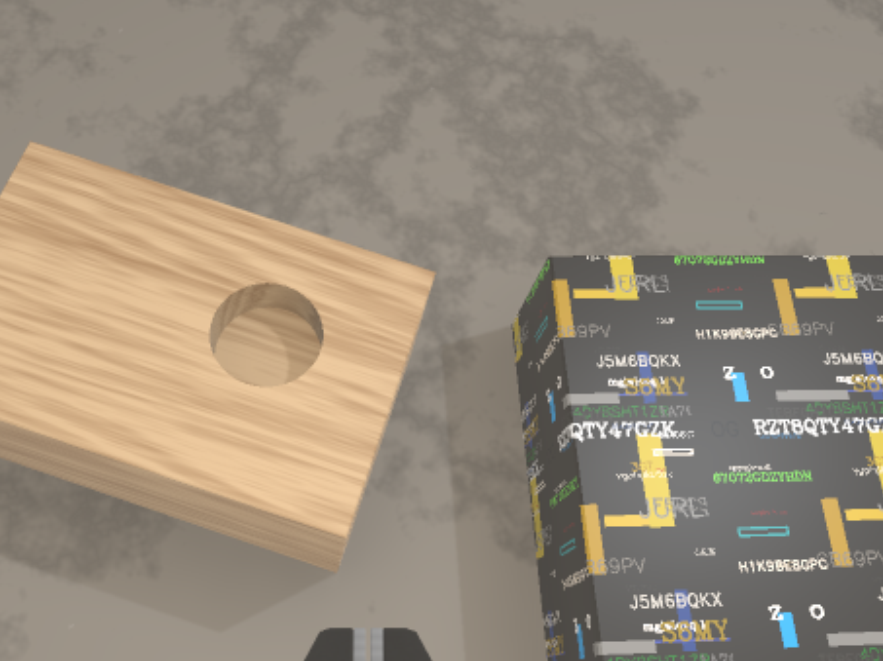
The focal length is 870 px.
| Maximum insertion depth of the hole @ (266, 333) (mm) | 16 |
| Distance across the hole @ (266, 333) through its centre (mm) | 32 |
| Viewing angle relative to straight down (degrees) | 26 |
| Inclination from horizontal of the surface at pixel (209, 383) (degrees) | 0 |
